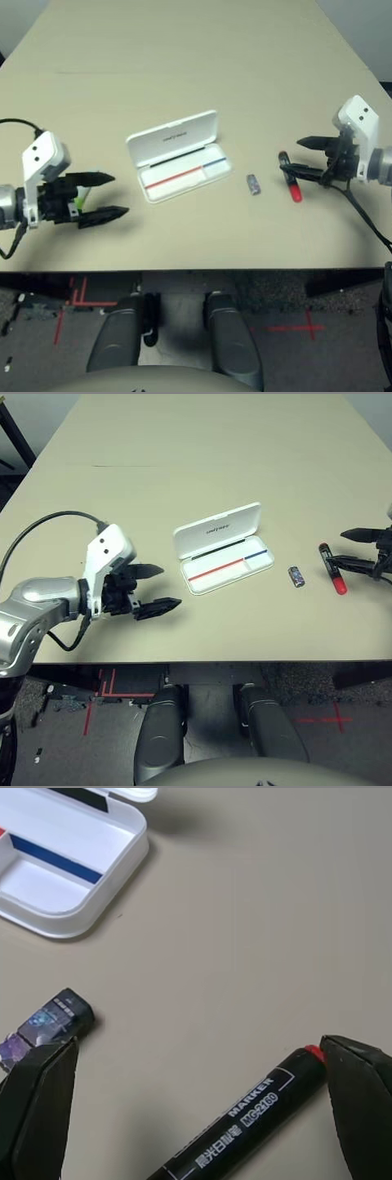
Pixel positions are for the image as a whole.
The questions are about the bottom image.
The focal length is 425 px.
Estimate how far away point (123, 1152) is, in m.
0.17
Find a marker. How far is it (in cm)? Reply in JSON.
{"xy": [228, 1135], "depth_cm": 15.7}
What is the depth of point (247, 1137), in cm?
15.8
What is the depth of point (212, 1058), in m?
0.18
